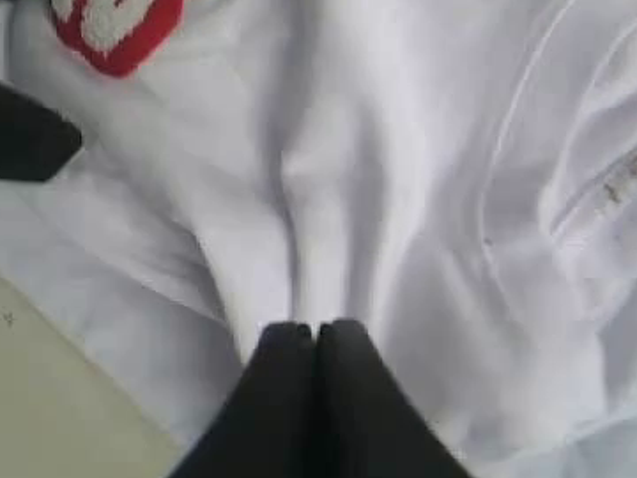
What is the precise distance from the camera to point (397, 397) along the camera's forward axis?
0.097 metres

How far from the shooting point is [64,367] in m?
0.307

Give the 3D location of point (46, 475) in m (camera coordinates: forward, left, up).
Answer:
(0.302, 0.091, -0.078)

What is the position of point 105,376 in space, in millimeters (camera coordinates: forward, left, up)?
(303, 72, -46)

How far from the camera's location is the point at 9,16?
29.0cm

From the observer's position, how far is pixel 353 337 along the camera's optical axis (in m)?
0.112

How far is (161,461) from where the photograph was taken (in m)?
0.292

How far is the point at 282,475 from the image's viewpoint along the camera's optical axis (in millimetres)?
82

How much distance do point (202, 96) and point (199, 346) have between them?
0.277ft

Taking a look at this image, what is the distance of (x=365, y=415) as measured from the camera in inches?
3.64

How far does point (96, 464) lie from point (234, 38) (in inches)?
5.81

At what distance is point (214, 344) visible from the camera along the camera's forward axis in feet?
0.958

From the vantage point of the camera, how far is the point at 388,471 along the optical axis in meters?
0.082

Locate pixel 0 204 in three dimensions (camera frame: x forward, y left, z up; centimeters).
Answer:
(31.5, 11.4, 1.3)
